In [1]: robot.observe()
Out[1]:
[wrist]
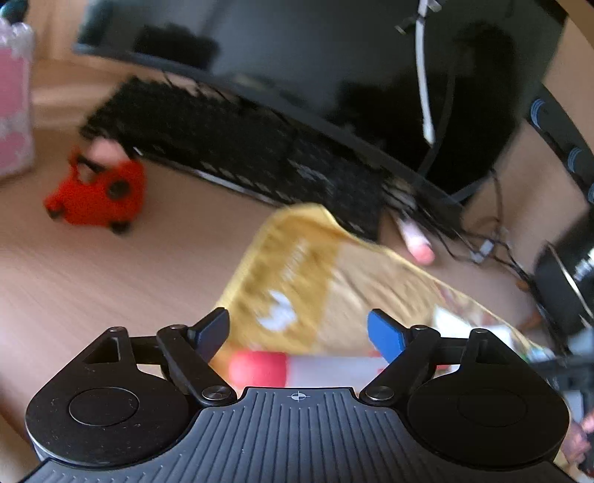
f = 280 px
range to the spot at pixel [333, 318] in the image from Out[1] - 25.0 cm
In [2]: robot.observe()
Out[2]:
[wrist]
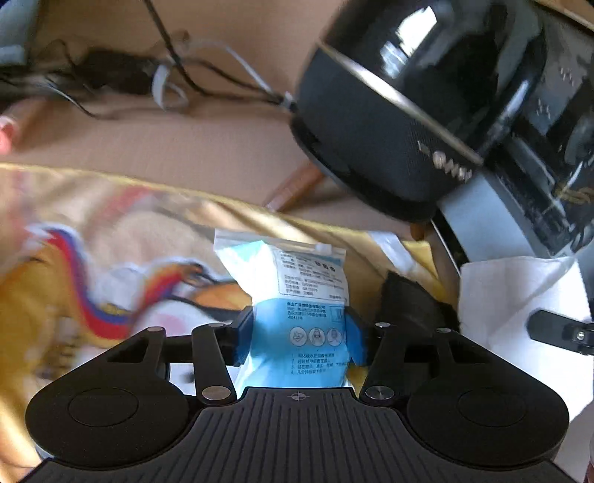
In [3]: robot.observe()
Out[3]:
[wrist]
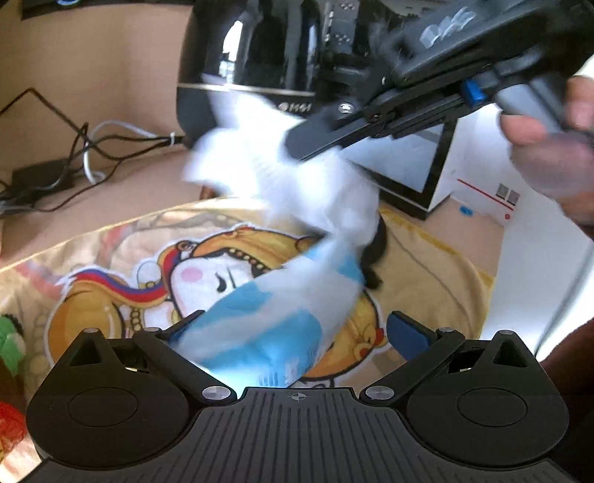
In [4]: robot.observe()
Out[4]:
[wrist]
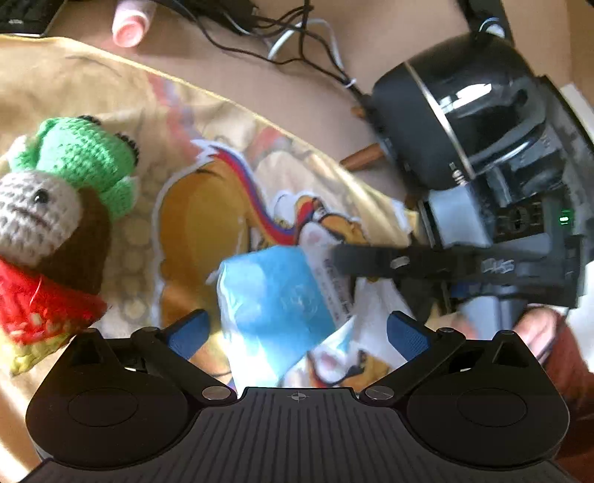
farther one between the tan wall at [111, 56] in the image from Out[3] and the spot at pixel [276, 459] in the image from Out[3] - the tan wall at [111, 56] in the image from Out[3]
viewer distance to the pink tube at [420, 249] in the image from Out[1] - 36.4 cm
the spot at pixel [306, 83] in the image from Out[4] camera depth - 36.6 cm
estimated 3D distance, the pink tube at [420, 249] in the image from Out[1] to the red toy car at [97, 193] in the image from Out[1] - 38.3 cm
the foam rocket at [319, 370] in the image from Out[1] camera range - 20.6 cm
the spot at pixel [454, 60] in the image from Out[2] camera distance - 14.9 cm
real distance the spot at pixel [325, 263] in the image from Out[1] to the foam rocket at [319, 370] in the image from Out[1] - 12.0 cm
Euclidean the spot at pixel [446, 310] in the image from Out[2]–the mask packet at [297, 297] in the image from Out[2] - 16.6 cm
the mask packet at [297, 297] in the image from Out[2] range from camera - 13.7 cm
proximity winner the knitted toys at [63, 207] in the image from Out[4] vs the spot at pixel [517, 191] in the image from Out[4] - the knitted toys at [63, 207] in the image from Out[4]
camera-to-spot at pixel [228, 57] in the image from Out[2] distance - 28.3 cm
